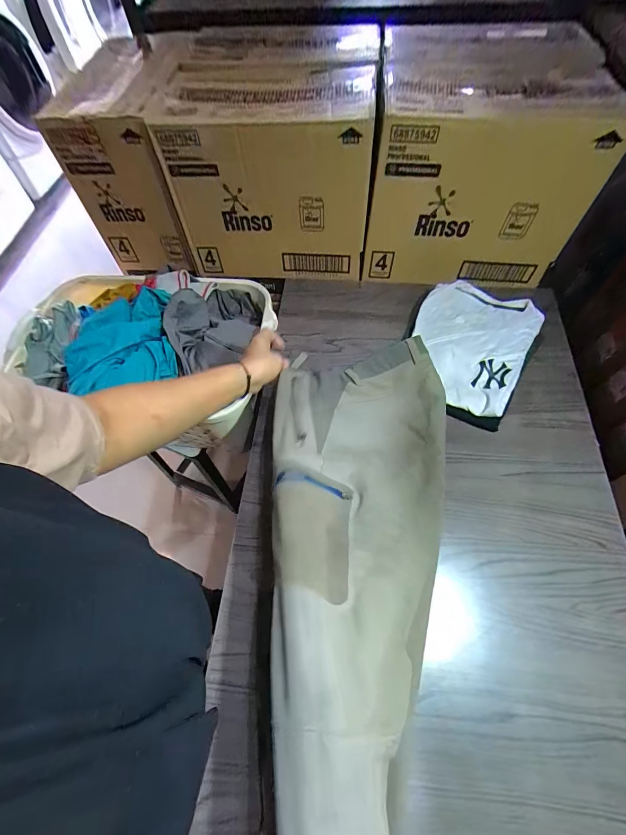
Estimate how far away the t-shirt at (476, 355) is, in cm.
65.5
